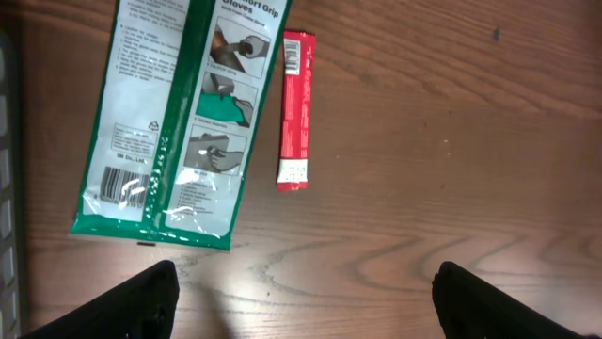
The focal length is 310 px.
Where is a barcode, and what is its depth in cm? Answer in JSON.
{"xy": [124, 184], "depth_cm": 26.4}
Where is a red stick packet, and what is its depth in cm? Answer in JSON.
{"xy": [299, 40], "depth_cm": 29.3}
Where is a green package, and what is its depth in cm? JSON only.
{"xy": [193, 50], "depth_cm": 25.9}
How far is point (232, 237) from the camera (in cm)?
32.1
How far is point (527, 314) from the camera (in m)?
0.06
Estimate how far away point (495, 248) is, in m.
0.44
